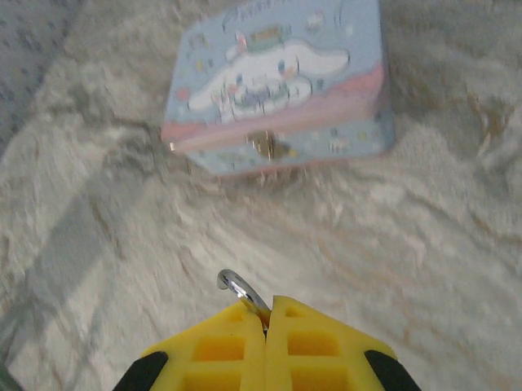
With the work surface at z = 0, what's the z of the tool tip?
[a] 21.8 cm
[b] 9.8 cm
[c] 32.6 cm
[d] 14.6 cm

[d]

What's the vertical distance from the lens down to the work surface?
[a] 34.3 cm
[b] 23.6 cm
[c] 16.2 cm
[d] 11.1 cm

[b]

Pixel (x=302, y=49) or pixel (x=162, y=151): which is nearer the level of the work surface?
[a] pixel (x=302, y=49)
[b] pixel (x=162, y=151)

[b]

